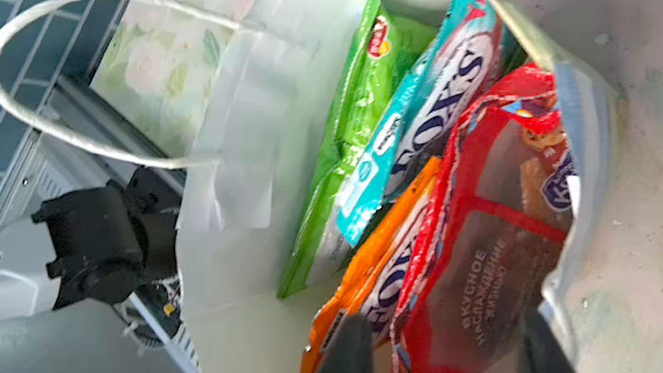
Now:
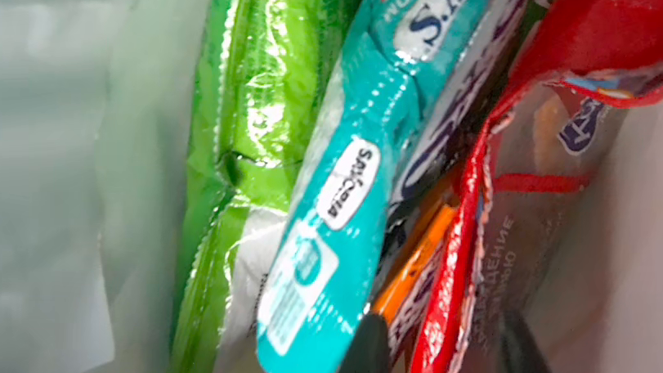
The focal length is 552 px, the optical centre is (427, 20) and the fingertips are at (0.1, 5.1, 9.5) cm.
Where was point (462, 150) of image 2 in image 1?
[448, 137]
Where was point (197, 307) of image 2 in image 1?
[308, 230]
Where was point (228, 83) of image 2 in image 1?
[345, 102]
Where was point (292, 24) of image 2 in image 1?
[379, 75]
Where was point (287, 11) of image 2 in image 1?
[378, 67]
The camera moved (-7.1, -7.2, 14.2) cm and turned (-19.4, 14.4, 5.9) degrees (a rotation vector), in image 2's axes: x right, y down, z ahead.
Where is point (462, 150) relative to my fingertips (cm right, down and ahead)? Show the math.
Same point in image 1: (448, 137)
Lens distortion: small
Without the rotation = (448, 137) rotated by (19.4, -14.4, -5.9) degrees = (309, -48)
Disparity in y = -48 − 150 = -198 px
Pixels from centre = -48 − 20 = -68 px
Depth = (focal length × move down − pixels from centre × move ahead) ÷ disparity = (552 × (-7.2) − (-68) × 14.2) ÷ (-198) = (-3974.4 − (-965.6)) ÷ (-198) = -3008.8 ÷ (-198) = 15.2 cm
Right of the camera ≈ 1.0 cm
Down from the camera ≈ 3.3 cm
From the fingertips = (right, down, depth) − fingertips = (1.0, 3.3, 15.2) − (0.1, 5.1, 9.5) = (0.9, -1.8, 5.7) cm
Would the fingertips close on that exact spot? no
